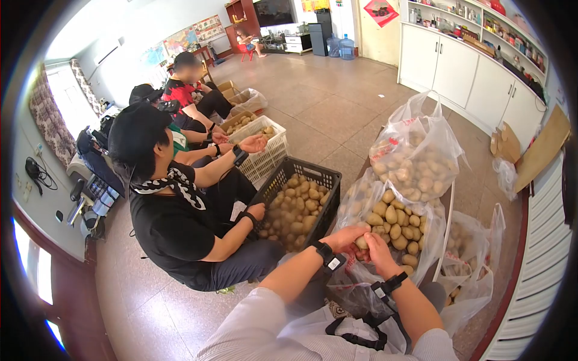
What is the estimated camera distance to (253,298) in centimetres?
34.5

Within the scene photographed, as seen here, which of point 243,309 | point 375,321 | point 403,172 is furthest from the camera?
point 403,172

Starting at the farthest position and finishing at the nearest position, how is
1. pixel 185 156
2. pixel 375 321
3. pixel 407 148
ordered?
pixel 185 156, pixel 407 148, pixel 375 321

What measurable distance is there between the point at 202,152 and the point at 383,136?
3.442ft

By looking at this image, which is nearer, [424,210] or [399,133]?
[424,210]

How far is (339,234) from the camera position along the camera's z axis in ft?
1.659

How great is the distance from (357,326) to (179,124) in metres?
1.873

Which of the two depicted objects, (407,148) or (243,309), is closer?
(243,309)

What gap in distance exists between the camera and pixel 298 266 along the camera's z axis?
42.1 centimetres

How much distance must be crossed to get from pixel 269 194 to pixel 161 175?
0.634 metres

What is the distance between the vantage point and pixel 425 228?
55.9 cm

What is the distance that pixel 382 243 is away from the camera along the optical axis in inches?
18.76

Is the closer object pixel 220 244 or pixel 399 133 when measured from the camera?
pixel 220 244

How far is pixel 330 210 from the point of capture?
1.001m

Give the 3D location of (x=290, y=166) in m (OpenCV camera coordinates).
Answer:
(-0.031, -0.100, 1.082)

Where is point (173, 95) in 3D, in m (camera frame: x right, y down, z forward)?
(-1.036, -0.746, 1.188)

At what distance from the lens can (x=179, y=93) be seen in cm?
117.3

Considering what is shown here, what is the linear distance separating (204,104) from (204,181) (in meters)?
1.209

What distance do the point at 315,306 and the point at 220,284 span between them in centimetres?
40.2

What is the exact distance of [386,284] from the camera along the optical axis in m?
0.406

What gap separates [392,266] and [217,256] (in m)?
0.542

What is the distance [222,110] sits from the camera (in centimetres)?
163.9

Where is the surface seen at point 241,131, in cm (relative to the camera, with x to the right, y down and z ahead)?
(-42.8, -41.5, 138.5)
